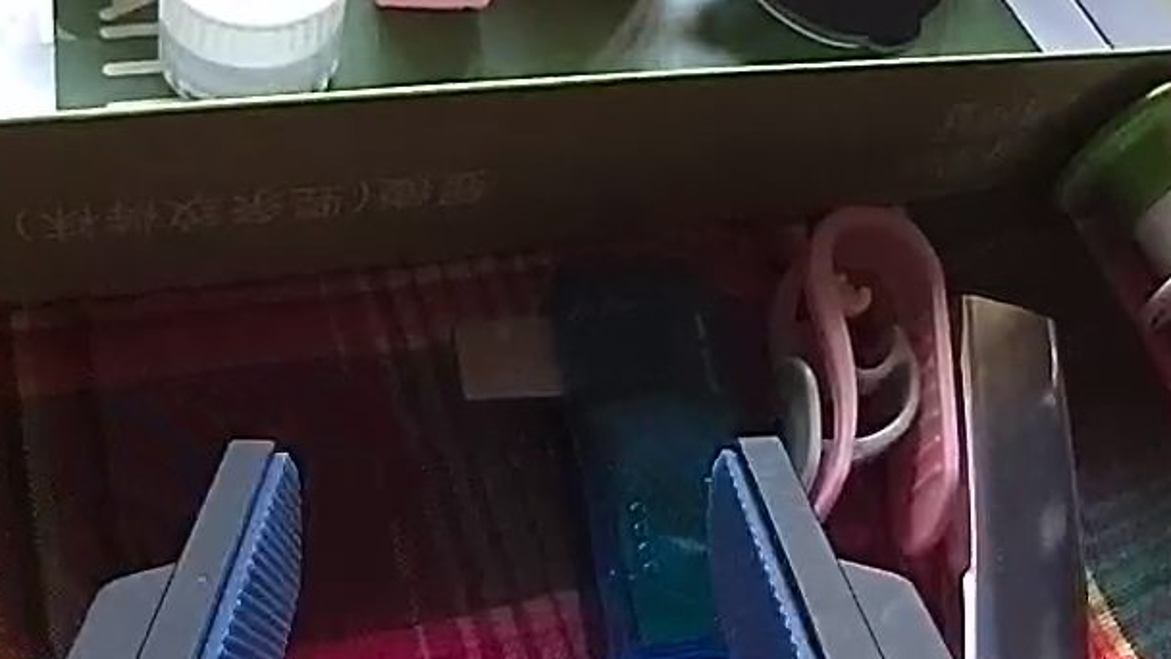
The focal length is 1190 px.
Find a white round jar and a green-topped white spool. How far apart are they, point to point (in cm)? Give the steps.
White round jar: pixel (255, 4), depth ≈ 16.0 cm
Green-topped white spool: pixel (1146, 187), depth ≈ 17.7 cm
Offset across the image ≈ 14.4 cm
Depth offset = 17.7 - 16.0 = 1.7 cm
Straight-line distance = sqrt(offset across the image^2 + depth offset^2) = sqrt(14.4^2 + 1.7^2) = 14.5 cm
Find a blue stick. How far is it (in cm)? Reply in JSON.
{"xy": [655, 496], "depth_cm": 13.5}
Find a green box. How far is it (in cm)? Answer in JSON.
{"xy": [501, 187], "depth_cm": 15.2}
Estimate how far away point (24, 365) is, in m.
0.14
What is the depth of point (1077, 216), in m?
0.20
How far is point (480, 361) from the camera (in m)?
0.15
